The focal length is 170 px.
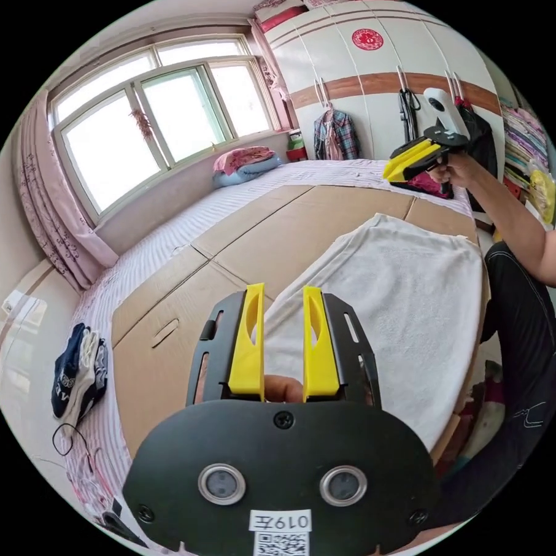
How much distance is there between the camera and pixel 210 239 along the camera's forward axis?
101.6 centimetres

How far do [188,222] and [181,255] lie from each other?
854mm

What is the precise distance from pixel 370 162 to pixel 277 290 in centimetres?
195.1

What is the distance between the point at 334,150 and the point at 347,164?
3.767 ft

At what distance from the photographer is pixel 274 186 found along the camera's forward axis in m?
1.597

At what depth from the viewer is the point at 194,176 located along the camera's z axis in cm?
232.1

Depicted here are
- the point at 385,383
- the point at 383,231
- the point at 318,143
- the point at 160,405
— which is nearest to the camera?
the point at 385,383

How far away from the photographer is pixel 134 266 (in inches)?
51.52

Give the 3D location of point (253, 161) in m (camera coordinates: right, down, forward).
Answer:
(-0.347, -1.674, 2.161)

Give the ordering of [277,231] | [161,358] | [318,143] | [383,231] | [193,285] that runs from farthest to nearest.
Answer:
[318,143] → [277,231] → [193,285] → [383,231] → [161,358]

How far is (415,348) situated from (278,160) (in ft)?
10.073

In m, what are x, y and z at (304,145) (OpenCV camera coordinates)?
(0.544, -2.748, 2.950)

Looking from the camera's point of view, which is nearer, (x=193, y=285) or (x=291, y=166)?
(x=193, y=285)

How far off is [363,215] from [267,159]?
86.73 inches

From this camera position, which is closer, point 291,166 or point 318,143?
point 291,166

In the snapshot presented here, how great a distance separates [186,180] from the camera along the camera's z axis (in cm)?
227.2

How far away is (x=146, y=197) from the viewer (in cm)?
195.6

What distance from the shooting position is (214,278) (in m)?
0.708

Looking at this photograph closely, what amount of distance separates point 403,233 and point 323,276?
0.378 metres

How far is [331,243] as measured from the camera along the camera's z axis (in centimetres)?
64.9

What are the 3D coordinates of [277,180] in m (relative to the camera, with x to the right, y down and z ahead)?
(-0.010, -1.079, 1.751)

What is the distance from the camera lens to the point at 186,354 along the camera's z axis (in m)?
0.461

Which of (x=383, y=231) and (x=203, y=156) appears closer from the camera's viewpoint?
(x=383, y=231)
